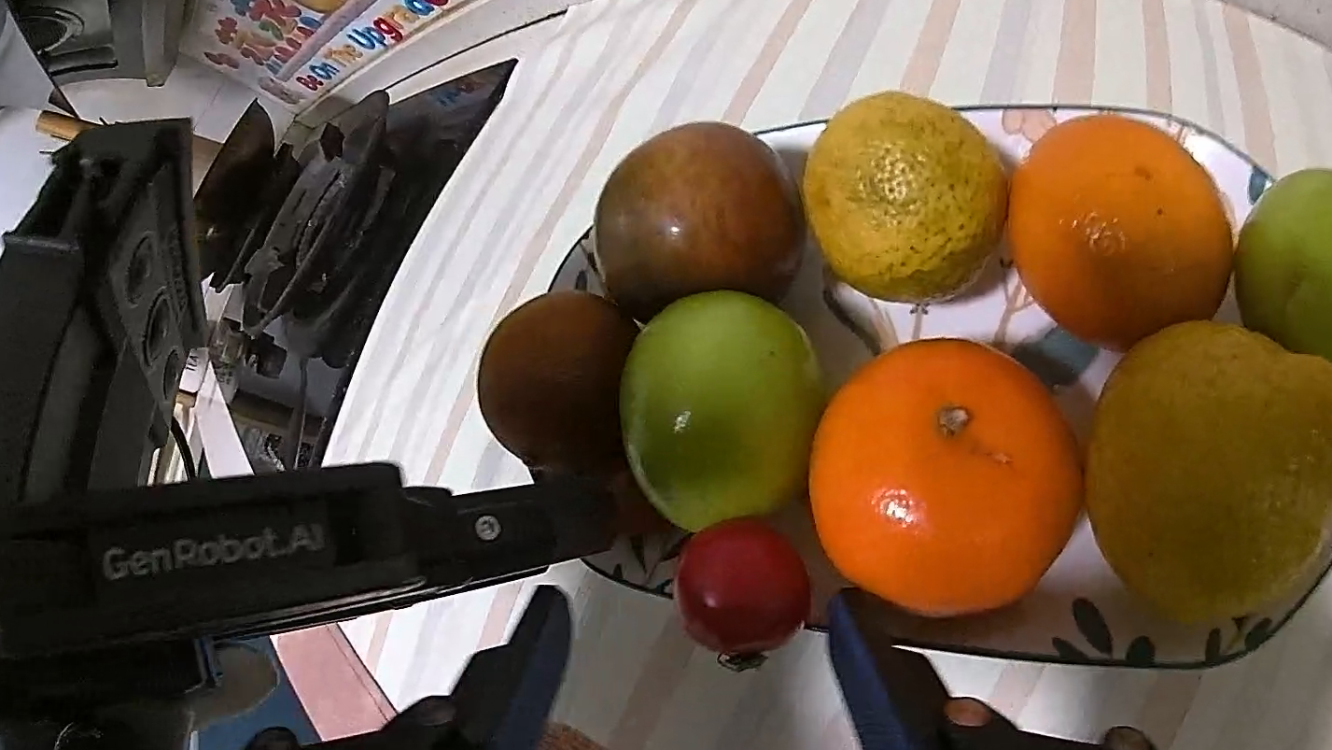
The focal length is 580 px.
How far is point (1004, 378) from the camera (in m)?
0.105
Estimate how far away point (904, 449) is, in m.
0.105
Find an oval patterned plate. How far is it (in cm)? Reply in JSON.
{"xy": [1082, 615], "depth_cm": 10.9}
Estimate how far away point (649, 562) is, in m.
0.168
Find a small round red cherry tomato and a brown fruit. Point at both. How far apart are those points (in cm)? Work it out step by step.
Small round red cherry tomato: at (739, 577), depth ≈ 12.2 cm
Brown fruit: at (698, 211), depth ≈ 13.9 cm
Offset in the image plane ≈ 8.9 cm
Depth offset = 13.9 − 12.2 = 1.7 cm
Distance = √(offset in the image plane² + depth offset²) = √(8.9² + 1.7²) = 9.1 cm
